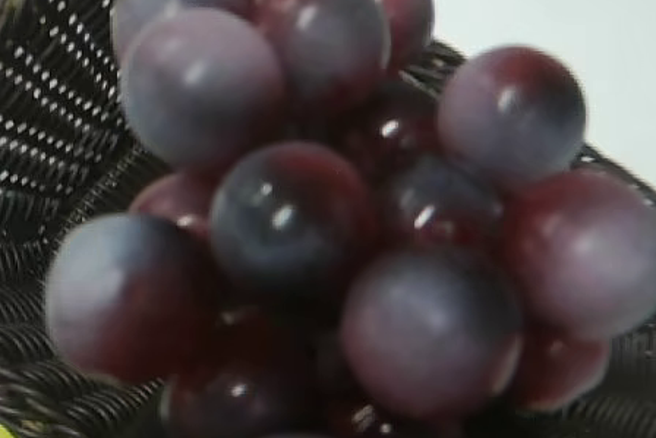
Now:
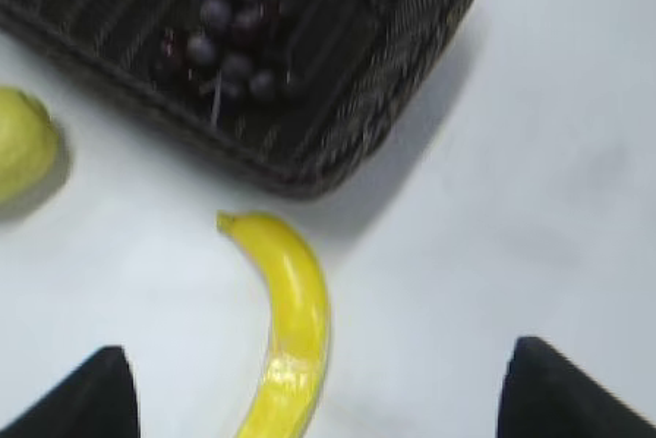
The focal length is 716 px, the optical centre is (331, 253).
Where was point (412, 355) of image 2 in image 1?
out of view
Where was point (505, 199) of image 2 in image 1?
out of view
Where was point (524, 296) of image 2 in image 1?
out of view
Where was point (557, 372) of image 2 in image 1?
on the gripper
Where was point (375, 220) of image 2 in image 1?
out of view
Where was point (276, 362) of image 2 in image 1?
out of view
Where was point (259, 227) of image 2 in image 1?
out of view
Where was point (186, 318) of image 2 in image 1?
out of view
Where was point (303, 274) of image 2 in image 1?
out of view
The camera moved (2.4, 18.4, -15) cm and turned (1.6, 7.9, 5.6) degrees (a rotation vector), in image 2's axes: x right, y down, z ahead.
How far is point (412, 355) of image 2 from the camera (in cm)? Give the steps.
Match in image 1: out of view, so can't triangulate
Estimated depth ≈ 43.1 cm
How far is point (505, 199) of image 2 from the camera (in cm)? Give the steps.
Match in image 1: out of view, so can't triangulate
Estimated depth ≈ 44.4 cm
